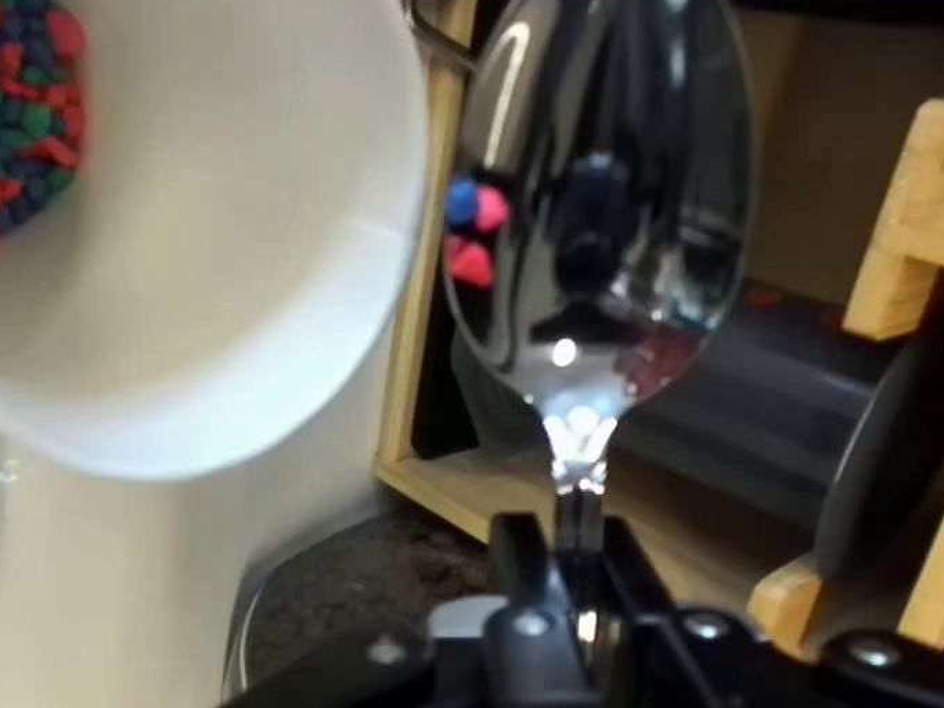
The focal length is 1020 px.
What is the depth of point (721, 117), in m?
0.14
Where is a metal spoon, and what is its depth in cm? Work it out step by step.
Position in the image: (604, 148)
Edge pixels: (445, 238), (748, 238)
Size in pixels = 748 - 445 = 303 px
Real size: about 4.4 cm
Distance = focal length * real size / size in pixels = 1020 * 4.4 / 303 = 14.8 cm
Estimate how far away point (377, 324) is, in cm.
18.3
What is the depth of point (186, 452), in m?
0.17
